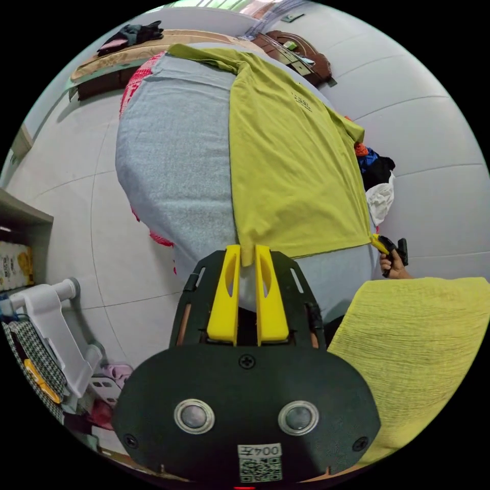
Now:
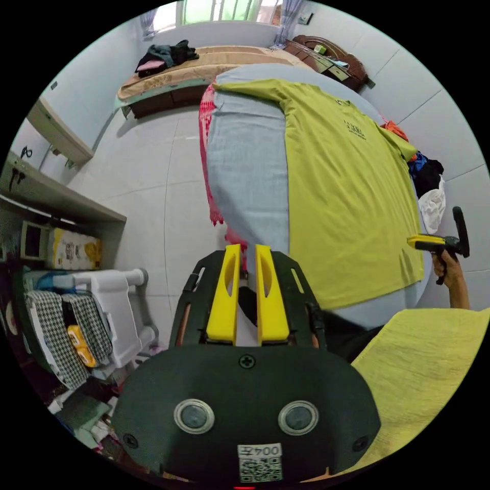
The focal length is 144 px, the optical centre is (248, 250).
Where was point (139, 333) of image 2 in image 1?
[84, 354]
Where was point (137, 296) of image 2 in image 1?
[73, 312]
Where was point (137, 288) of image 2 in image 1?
[71, 301]
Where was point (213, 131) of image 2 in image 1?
[137, 97]
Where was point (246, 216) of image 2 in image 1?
[162, 207]
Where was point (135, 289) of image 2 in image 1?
[69, 303]
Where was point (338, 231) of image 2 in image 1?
[289, 225]
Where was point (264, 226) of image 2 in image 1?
[189, 222]
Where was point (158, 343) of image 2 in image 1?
[108, 361]
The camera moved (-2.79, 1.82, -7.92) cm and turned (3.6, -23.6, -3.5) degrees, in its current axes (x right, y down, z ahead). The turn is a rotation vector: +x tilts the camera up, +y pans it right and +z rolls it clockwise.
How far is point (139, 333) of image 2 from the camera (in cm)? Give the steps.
In image 1: (84, 354)
Lens distortion: too large to triangulate
Depth by eye ≈ 86.7 cm
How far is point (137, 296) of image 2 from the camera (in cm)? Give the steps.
In image 1: (73, 312)
Lens distortion: too large to triangulate
Depth by eye ≈ 104.6 cm
